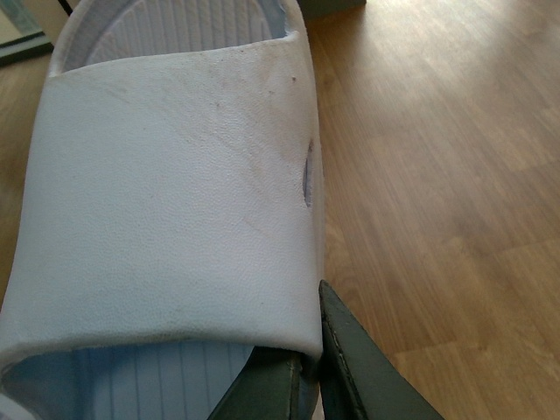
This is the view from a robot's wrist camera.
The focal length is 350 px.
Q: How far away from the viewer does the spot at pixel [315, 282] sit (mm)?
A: 82 mm.
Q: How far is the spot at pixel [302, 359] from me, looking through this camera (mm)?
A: 72 mm.
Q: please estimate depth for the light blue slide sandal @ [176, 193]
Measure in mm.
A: 72 mm.
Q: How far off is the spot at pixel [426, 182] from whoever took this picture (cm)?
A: 61.4 cm.
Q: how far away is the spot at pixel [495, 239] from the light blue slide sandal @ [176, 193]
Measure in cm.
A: 58.6 cm.
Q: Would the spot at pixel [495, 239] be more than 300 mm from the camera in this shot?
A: Yep.
